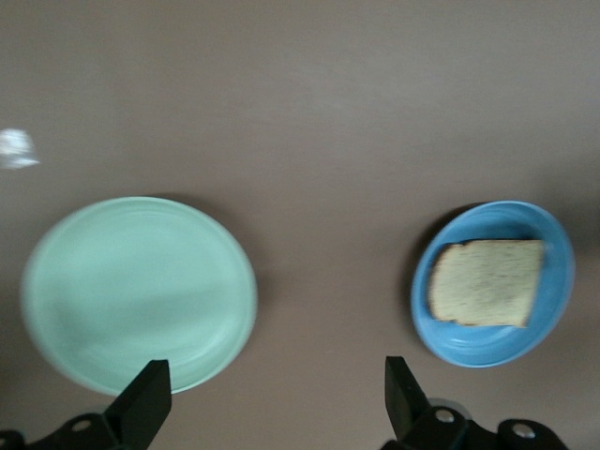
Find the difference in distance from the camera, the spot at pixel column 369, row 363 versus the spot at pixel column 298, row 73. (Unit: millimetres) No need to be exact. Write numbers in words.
Eighty millimetres.
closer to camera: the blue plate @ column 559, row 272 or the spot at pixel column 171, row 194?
The spot at pixel column 171, row 194.
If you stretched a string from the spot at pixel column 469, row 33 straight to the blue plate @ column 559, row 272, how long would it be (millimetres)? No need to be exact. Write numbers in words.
Two hundred eighty-seven millimetres.
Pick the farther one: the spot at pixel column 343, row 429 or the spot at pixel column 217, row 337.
The spot at pixel column 343, row 429.
